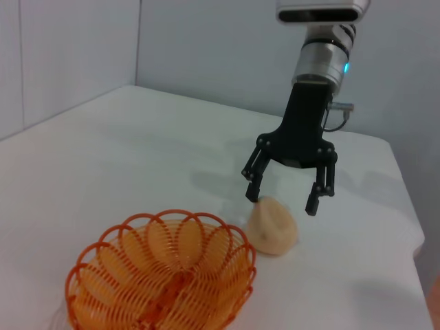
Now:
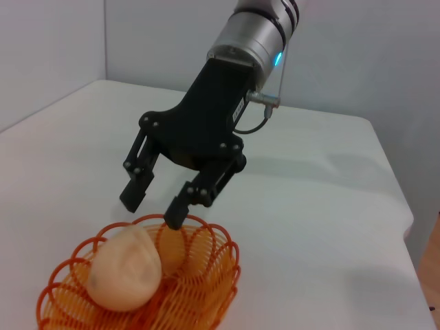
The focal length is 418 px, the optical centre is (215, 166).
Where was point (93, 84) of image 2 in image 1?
[121, 86]
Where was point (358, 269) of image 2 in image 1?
[367, 282]
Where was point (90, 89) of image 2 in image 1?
[119, 90]
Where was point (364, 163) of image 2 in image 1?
[380, 182]
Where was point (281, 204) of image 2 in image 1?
[296, 214]
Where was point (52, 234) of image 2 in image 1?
[78, 222]
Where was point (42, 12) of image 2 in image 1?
[82, 15]
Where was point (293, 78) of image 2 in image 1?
hidden
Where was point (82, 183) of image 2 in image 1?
[107, 178]
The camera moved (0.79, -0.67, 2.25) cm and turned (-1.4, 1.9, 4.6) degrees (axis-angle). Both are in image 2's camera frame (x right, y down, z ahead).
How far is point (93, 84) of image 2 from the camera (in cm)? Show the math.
In image 1: (121, 86)
Lens distortion: small
Corrected for the turn = (121, 86) rotated by (1.4, -1.9, -4.6) degrees = (99, 83)
Shift in x = 99 - 93 = 6 px, too small to triangulate
Depth by eye: about 88.1 cm
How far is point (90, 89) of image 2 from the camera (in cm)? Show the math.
In image 1: (119, 90)
Lens distortion: small
Corrected for the turn = (119, 90) rotated by (1.4, -1.9, -4.6) degrees = (98, 87)
Shift in x = 98 - 90 = 8 px, too small to triangulate
Depth by eye: about 85.1 cm
